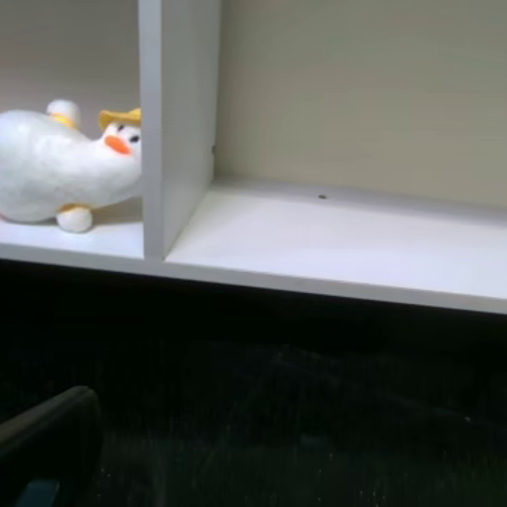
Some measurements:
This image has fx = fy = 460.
With the camera held level facing south, which way from centre lies the plush duck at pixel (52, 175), east or west?
east
From the camera's point of view, which way should the gripper move to get away from the plush duck, right or left?
right
